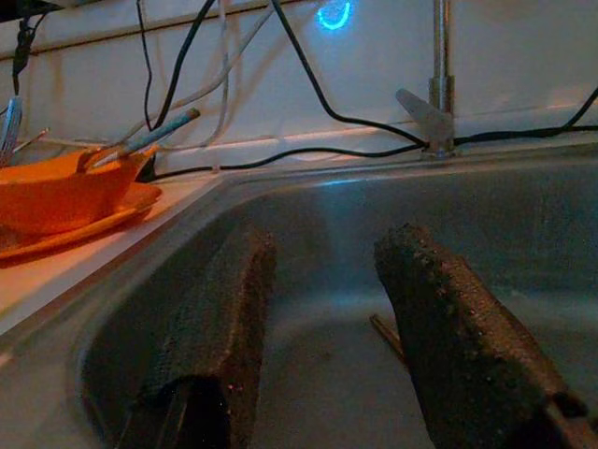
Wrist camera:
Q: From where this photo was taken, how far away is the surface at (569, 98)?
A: The depth is 43.5cm.
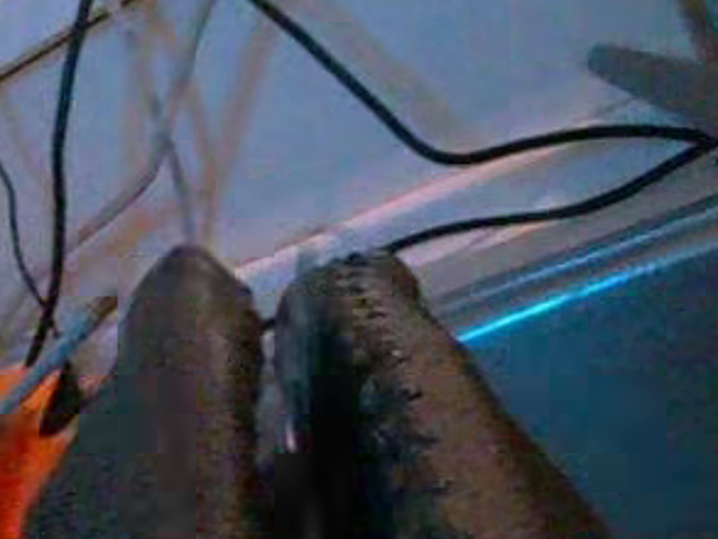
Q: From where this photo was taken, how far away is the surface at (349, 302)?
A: The depth is 8.7cm.
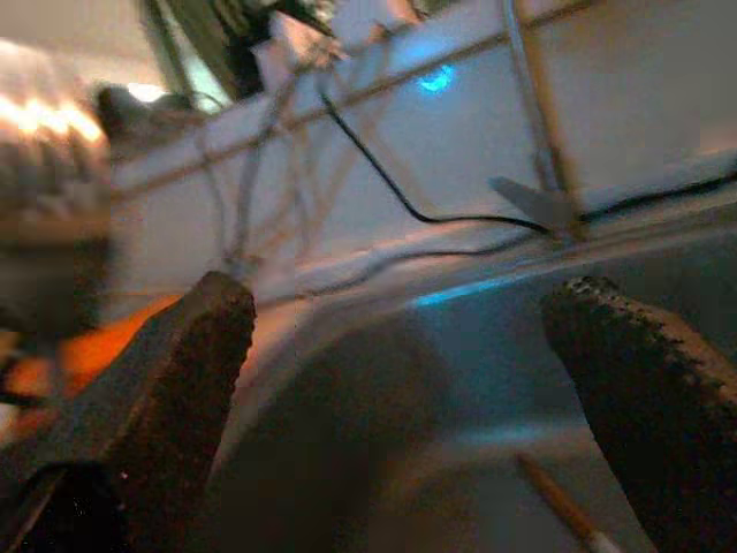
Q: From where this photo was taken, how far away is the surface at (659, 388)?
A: The depth is 6.8cm.
